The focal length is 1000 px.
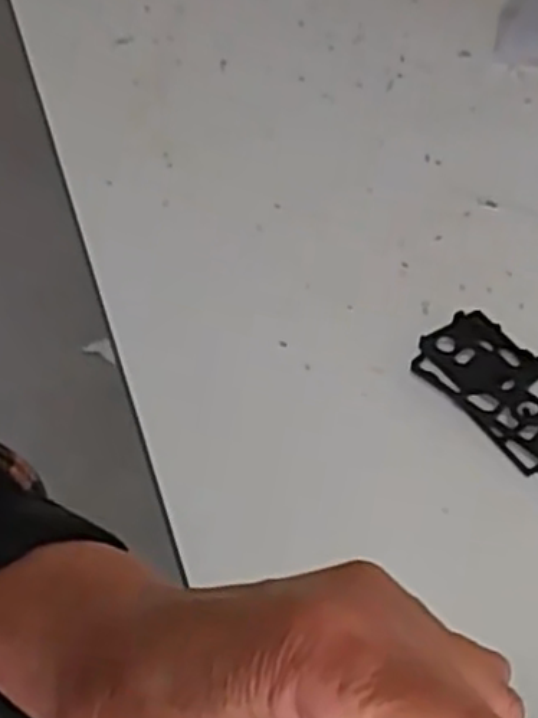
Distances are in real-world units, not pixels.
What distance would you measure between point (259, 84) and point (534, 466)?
11.27 inches

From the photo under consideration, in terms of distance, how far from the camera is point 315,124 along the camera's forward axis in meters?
0.549

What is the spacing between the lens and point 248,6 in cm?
61.3

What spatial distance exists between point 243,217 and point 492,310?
13.0cm

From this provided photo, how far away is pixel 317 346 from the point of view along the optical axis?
42.9 cm

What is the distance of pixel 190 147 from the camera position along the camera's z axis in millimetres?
525

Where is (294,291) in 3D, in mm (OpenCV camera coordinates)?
(12, -29, 454)

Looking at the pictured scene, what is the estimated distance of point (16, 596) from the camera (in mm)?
257

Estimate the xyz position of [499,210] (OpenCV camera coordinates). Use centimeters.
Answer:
(11.3, -7.1, 48.8)

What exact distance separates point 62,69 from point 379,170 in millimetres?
184

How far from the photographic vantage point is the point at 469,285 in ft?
1.473

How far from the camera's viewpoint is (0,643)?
25.2 cm

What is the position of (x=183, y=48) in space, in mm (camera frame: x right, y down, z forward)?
(-45, -170, 588)

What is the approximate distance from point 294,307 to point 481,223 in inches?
4.20

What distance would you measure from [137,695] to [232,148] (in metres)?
0.359

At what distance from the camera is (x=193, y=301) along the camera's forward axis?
17.55 inches

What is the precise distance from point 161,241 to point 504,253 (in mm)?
159

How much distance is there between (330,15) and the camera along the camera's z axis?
0.605 meters
